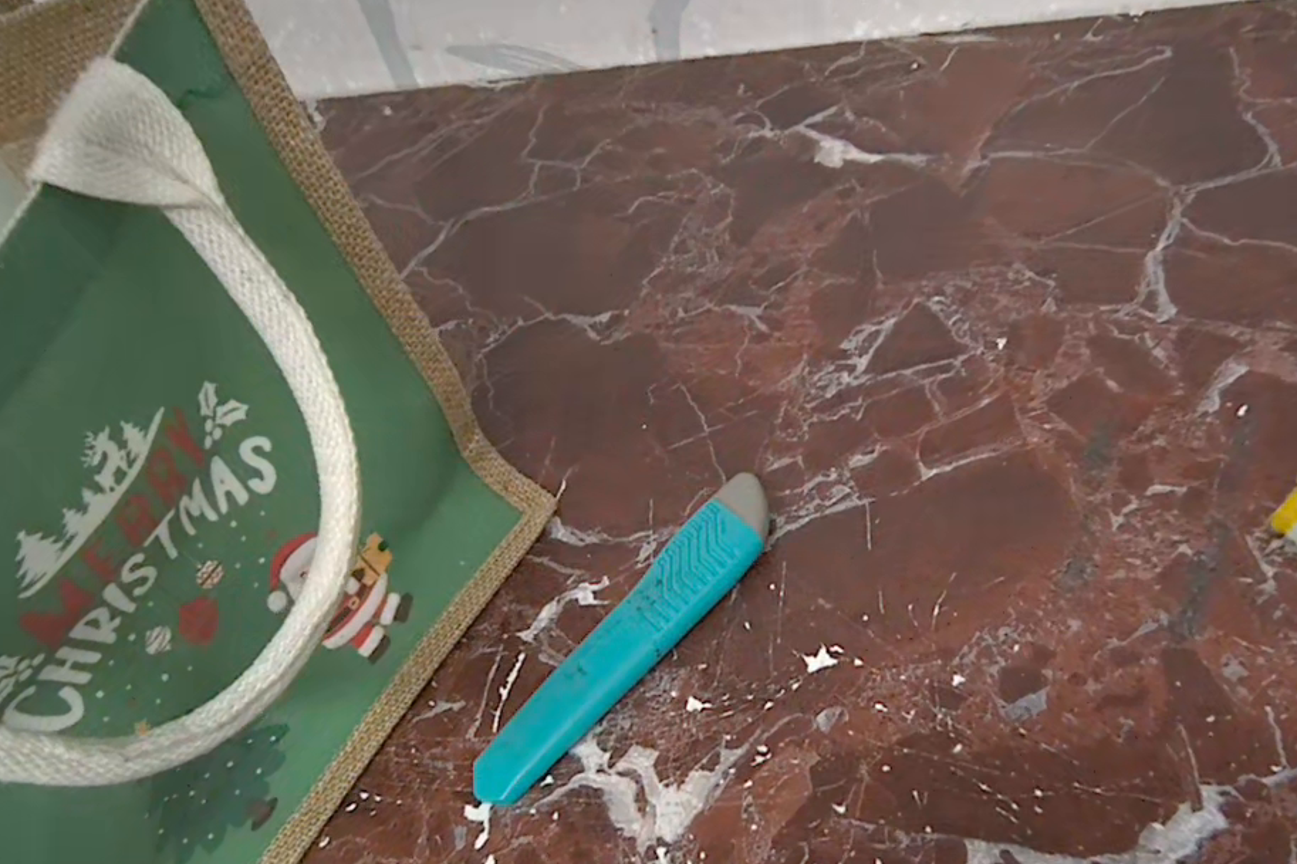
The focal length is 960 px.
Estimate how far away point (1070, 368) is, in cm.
41.8
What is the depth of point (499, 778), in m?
0.355
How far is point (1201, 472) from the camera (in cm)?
37.7
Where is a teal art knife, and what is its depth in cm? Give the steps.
Position in the image: (716, 546)
Opposite edges: (475, 790), (765, 500)
Size in the image = √((765 - 475)² + (790 - 500)²) = 410 px
Real size ≈ 15.3 cm
Distance from the camera = focal length · real size / size in the image = 960 · 15.3 / 410 = 35.8 cm
